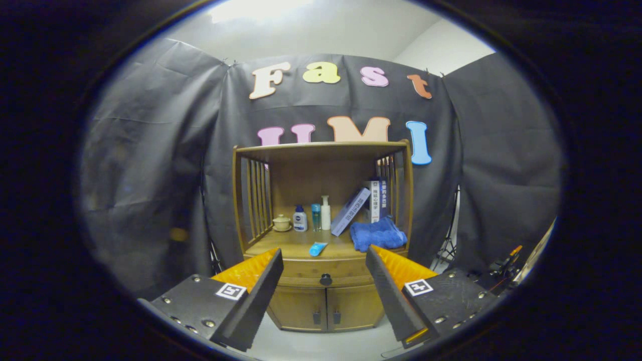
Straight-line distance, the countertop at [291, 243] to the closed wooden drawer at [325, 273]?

approximately 20.4 cm

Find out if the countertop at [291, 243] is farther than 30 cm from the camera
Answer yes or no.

yes

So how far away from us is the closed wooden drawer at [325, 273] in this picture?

approximately 42.6 cm

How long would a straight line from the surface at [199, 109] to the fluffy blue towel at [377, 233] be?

approximately 107.0 cm

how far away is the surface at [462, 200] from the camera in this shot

approximately 81.3 cm

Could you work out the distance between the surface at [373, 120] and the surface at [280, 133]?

approximately 49.7 cm

